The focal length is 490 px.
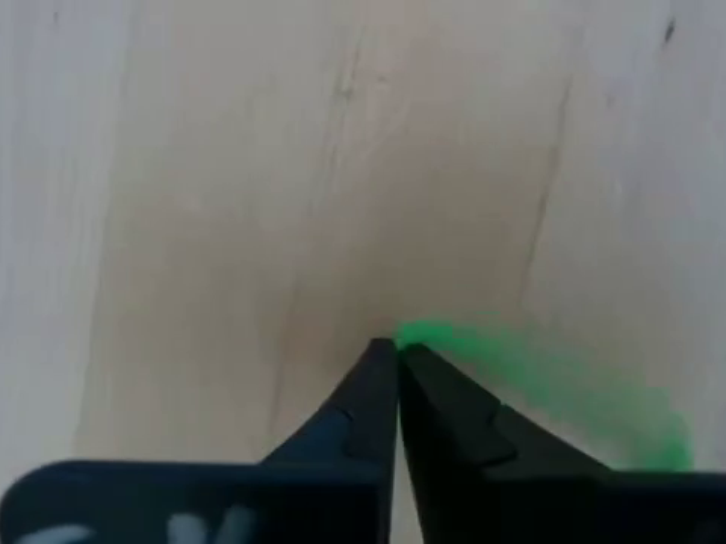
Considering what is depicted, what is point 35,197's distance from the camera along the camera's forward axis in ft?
0.335

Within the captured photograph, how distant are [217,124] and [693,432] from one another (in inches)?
4.49

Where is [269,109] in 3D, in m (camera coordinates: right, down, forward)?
(-0.019, -0.032, 0.097)

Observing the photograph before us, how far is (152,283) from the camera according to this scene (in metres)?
0.103

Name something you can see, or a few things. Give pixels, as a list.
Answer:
- green rubber band [430,339]

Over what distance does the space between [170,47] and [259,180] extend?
0.032 meters

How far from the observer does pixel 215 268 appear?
0.334 ft

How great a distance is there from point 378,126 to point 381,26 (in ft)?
0.061

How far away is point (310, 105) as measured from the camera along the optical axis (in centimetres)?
9.6

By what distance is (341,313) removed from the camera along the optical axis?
0.332 feet

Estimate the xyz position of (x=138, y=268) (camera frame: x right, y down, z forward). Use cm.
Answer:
(-4.8, -0.1, 10.3)

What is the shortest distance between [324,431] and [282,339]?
0.134 ft

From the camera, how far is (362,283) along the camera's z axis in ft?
0.329

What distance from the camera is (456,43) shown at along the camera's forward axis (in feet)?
0.306

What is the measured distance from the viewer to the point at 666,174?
0.310ft
